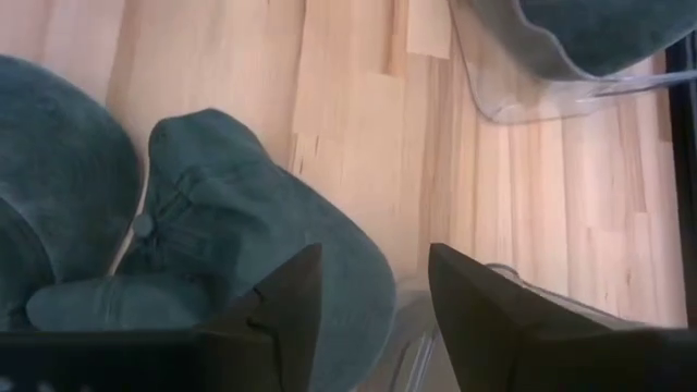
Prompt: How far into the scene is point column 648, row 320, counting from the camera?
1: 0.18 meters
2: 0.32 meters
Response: 2

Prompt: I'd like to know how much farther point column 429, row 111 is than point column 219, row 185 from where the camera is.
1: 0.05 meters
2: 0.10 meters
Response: 2

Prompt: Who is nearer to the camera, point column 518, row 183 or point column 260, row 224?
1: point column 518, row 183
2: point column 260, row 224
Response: 2

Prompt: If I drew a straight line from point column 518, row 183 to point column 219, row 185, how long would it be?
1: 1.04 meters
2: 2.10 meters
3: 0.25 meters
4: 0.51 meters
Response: 3

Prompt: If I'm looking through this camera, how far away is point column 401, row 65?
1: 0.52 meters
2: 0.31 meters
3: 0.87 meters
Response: 2

